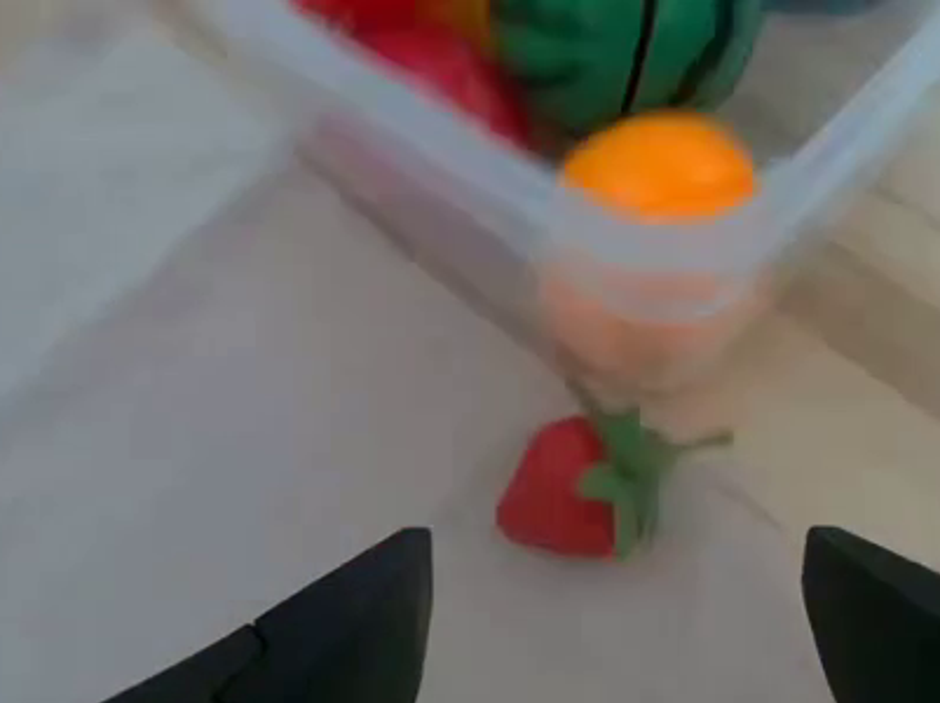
Q: Gripper aimed at the red strawberry at column 577, row 497, within 2 inches?
A: Yes.
Q: How far does the arm still need to advance before the fingertips are even with the red strawberry at column 577, row 497?
A: 2.2 inches.
